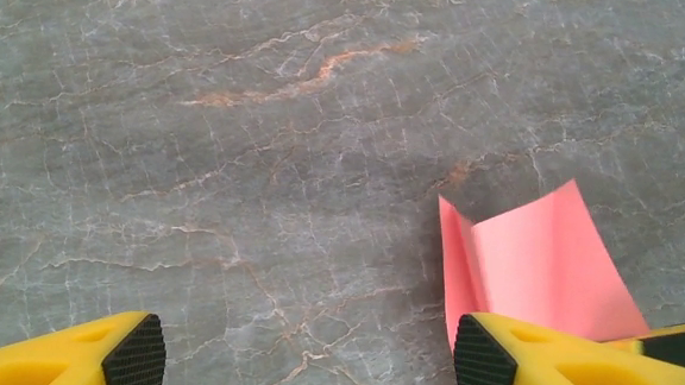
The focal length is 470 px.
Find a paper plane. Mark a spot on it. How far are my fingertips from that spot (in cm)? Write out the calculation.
Where the fingertips would meet: pixel (309, 334), depth ≈ 9.4 cm
Paper plane: pixel (535, 269), depth ≈ 28.4 cm
Ahead = object depth − fingertip depth = 28.4 − 9.4 = 19.0 cm
Right of the fingertips ≈ 14.1 cm
Down from the fingertips ≈ 3.1 cm
Distance = √(ahead² + right² + down²) = √(19.0² + 14.1² + 3.1²) = 23.9 cm
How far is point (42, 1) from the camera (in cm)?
29.7
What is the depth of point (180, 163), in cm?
28.0
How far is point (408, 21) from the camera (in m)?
0.346
